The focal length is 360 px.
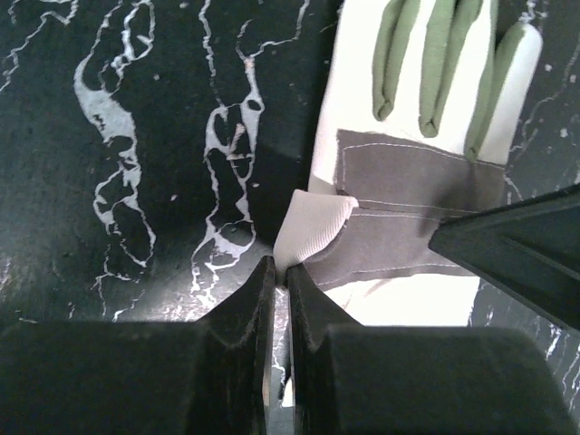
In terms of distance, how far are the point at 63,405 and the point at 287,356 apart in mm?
184

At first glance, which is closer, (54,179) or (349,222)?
(54,179)

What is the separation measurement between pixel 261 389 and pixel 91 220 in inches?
4.81

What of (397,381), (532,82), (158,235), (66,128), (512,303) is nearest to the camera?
(397,381)

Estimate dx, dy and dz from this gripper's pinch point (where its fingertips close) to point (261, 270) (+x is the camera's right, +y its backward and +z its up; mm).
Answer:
(-7, 25, 1)

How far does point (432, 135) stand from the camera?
19.7cm

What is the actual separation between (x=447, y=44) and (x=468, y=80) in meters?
0.024

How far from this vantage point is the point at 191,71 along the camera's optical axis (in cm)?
15.5

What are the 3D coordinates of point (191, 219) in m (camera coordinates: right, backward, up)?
(-0.043, -0.168, 0.000)

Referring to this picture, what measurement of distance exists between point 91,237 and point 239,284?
7.2cm

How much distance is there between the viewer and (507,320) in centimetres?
26.5

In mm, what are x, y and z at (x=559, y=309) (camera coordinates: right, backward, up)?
(127, -161, -41)

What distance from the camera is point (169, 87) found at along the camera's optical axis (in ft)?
0.503

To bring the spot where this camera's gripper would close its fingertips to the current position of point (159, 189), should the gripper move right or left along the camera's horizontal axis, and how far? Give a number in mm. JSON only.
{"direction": "left", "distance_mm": 55}

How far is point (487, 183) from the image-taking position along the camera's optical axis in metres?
0.219

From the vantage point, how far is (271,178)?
0.584 ft

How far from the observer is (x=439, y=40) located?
18.7 cm

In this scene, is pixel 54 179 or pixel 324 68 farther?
pixel 324 68

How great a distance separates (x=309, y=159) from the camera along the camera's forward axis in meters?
0.183

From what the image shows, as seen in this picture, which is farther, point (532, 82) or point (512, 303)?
point (512, 303)

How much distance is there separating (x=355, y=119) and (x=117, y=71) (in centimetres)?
11.1

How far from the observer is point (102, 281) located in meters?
0.159

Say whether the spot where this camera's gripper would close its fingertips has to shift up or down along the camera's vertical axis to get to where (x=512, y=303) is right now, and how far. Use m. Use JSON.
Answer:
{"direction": "down", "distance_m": 0.043}

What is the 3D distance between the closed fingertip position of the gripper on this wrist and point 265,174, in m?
0.050

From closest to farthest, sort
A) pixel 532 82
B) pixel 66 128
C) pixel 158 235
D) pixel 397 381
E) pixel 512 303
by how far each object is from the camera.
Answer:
pixel 397 381, pixel 66 128, pixel 158 235, pixel 532 82, pixel 512 303

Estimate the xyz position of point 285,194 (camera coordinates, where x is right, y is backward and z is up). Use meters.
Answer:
(0.001, -0.182, 0.013)

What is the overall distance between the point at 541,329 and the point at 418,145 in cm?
20.6
